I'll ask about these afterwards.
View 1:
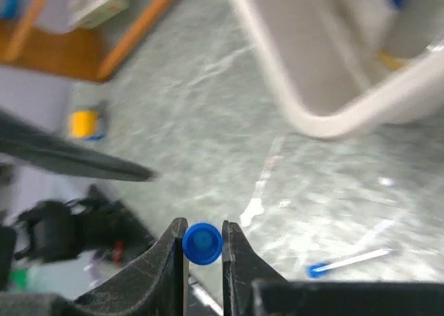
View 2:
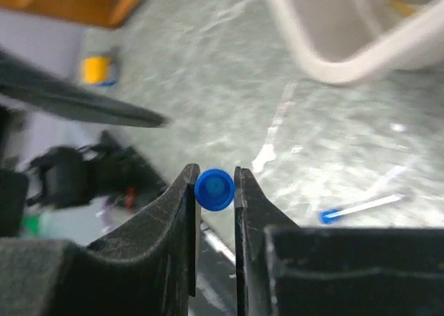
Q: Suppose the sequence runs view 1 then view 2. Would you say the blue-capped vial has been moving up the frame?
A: yes
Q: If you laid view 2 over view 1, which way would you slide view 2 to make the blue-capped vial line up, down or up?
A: down
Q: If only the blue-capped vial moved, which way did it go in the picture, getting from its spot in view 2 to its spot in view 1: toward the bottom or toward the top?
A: toward the bottom
